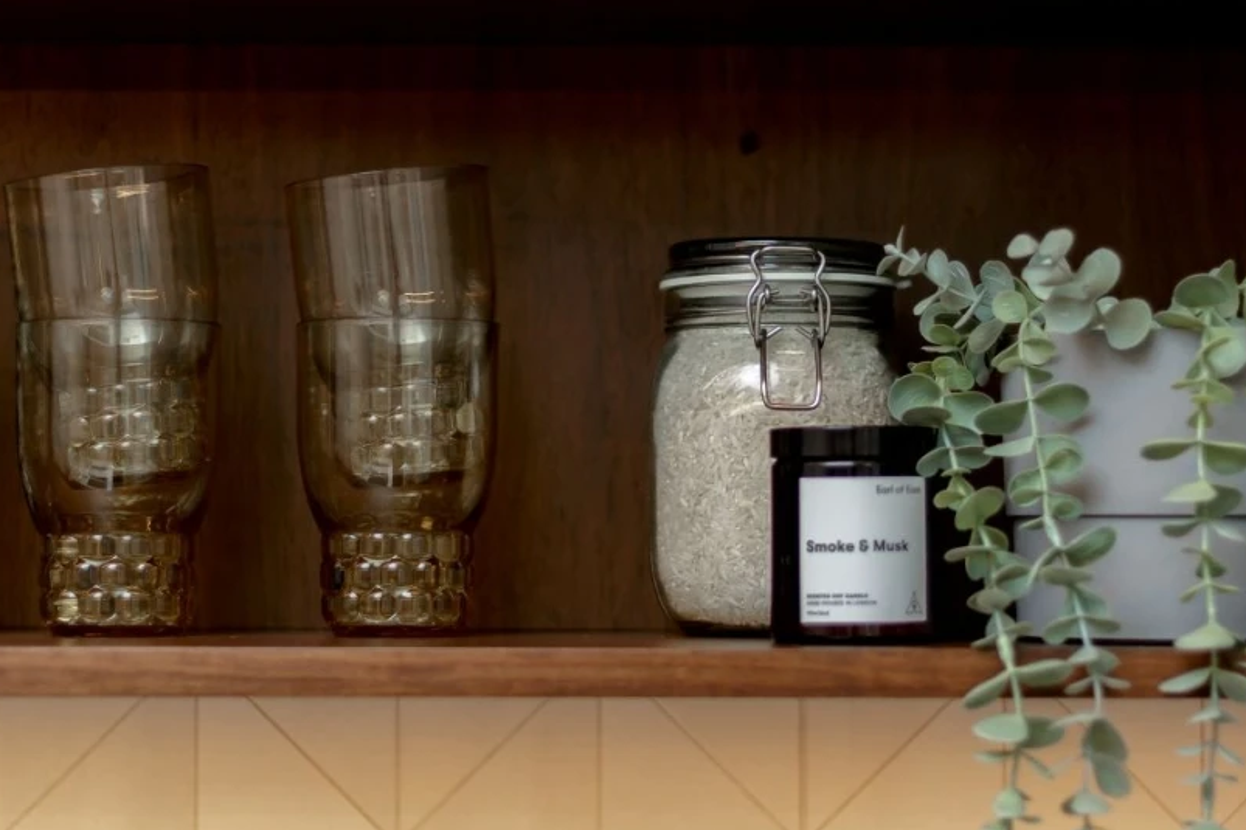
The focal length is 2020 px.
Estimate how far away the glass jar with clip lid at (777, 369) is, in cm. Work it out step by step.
Edges: (780, 236), (765, 630)
True span ≈ 19.7 cm
Span in pixels = sqrt((780 - 765)^2 + (630 - 236)^2) = 394 px
Depth = focal length * true span / span in pixels = 2020 * 19.7 / 394 = 101.0 cm
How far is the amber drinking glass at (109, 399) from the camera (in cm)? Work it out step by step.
Edges: (106, 168), (130, 632)
True span ≈ 23.6 cm
Span in pixels = sqrt((130 - 106)^2 + (632 - 168)^2) = 465 px
Depth = focal length * true span / span in pixels = 2020 * 23.6 / 465 = 102.5 cm
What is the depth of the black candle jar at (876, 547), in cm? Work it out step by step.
Edges: (879, 425), (877, 644)
True span ≈ 10.2 cm
Span in pixels = sqrt((879 - 877)^2 + (644 - 425)^2) = 219 px
Depth = focal length * true span / span in pixels = 2020 * 10.2 / 219 = 94.1 cm
